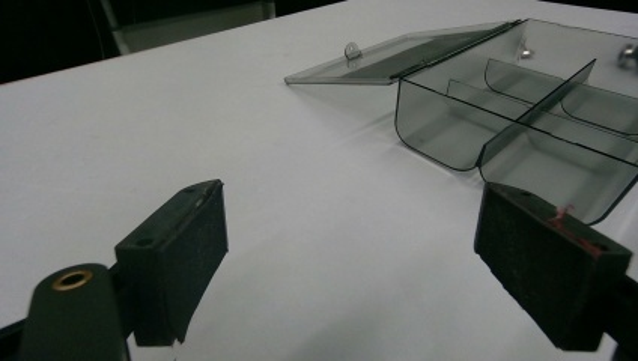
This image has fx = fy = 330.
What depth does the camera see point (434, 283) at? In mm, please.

around 152 mm

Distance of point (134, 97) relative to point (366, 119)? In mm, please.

around 216 mm

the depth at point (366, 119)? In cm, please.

around 26.2 cm

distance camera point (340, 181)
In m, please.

around 0.208 m

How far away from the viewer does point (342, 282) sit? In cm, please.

around 15.4 cm

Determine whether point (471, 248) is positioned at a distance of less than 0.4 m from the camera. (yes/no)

yes

